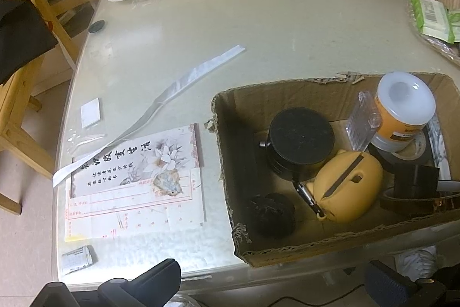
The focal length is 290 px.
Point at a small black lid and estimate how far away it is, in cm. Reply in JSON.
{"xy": [271, 211], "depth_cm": 22.5}
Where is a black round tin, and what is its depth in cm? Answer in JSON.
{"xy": [300, 140], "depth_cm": 23.6}
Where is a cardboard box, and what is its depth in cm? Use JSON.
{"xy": [457, 209], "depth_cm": 19.5}
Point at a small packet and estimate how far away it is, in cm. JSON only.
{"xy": [78, 257], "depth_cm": 24.0}
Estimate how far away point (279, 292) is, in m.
0.64
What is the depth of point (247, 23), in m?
0.34
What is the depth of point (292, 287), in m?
0.63
